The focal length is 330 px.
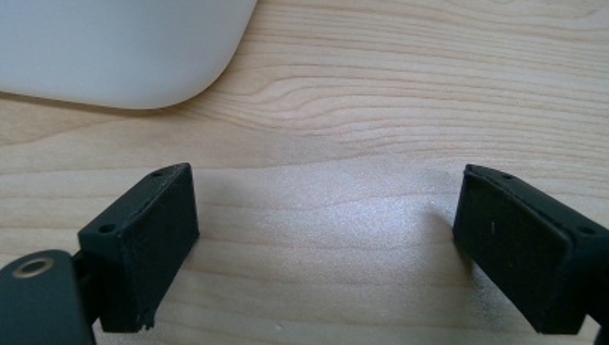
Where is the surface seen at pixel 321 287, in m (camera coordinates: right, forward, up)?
(0.005, 0.093, -0.033)

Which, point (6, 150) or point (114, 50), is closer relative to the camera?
point (114, 50)

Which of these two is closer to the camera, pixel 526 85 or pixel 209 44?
pixel 209 44

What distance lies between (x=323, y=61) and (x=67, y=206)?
105 millimetres

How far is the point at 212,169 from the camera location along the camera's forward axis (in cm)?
10.9

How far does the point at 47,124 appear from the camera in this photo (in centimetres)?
11.6

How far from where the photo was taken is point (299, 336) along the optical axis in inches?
3.43

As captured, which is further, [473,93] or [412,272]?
[473,93]

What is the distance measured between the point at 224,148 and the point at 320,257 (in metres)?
0.050

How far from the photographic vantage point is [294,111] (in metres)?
0.121

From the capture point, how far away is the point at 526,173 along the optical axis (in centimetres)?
11.1

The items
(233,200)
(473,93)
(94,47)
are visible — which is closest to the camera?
(94,47)

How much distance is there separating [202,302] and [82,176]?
0.197ft

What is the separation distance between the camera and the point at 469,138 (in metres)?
0.117

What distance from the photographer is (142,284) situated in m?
0.063

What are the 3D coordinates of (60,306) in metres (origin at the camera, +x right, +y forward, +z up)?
(-0.037, 0.049, -0.021)

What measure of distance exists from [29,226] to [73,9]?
0.069 metres

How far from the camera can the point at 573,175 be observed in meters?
0.111

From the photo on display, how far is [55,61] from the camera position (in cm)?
9.0

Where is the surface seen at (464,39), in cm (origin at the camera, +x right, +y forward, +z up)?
(6.9, 14.0, 5.7)

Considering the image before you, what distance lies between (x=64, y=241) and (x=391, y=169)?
106mm

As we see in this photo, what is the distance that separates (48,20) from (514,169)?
0.142 meters

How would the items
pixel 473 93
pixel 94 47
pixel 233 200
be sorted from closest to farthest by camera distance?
pixel 94 47 → pixel 233 200 → pixel 473 93
